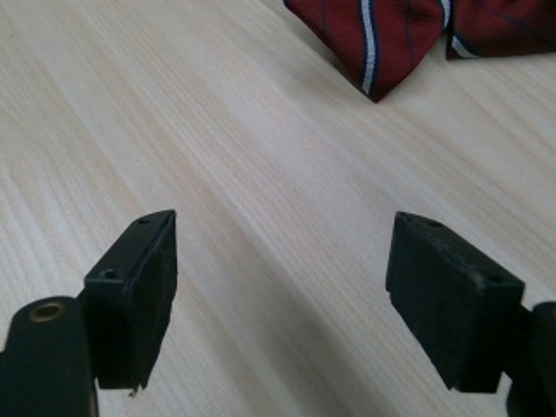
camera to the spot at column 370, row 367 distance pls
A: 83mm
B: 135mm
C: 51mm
B
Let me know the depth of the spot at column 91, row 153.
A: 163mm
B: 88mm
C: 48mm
A
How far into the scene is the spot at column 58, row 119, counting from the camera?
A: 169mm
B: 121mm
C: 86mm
A
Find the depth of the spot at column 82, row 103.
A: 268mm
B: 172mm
B
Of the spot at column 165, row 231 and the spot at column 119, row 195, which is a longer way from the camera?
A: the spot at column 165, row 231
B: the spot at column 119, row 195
B
